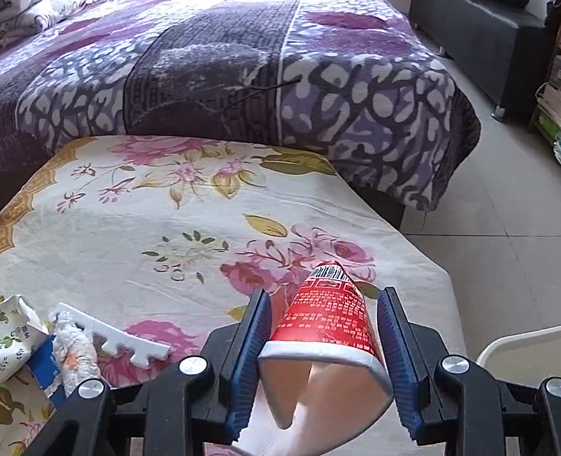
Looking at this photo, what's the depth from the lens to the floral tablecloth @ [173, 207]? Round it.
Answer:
about 39 cm
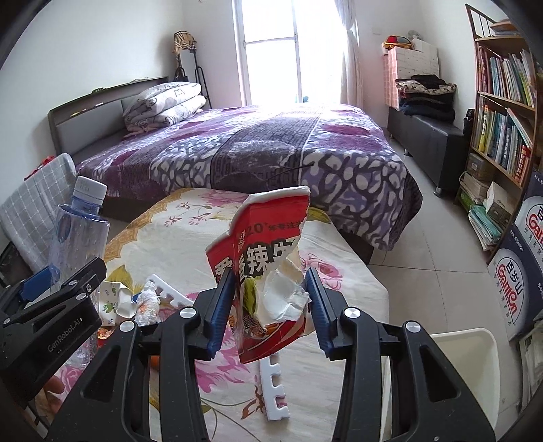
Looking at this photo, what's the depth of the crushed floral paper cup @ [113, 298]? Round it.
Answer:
about 25 cm
